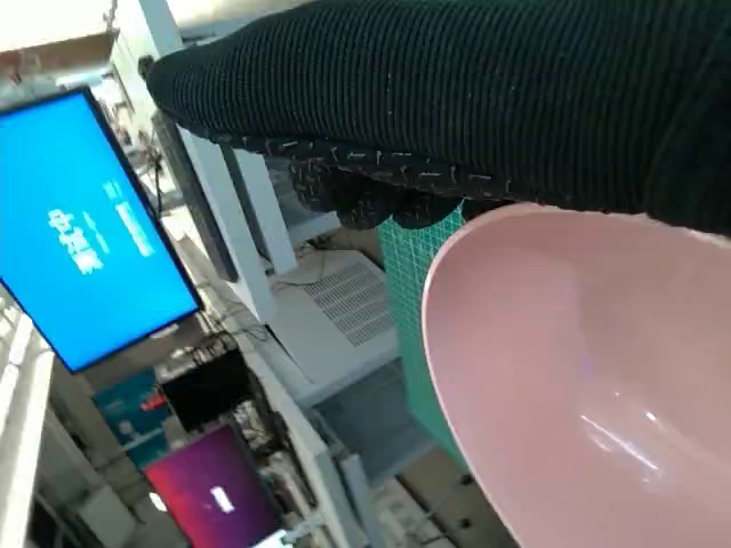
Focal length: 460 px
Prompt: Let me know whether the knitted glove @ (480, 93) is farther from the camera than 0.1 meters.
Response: no

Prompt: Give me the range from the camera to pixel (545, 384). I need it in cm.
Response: Estimated at 18.6 centimeters.

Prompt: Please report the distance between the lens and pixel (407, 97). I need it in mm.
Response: Around 64 millimeters.

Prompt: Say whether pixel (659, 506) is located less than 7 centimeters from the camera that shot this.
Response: no

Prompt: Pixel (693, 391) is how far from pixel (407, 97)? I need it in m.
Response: My estimate is 0.157 meters.

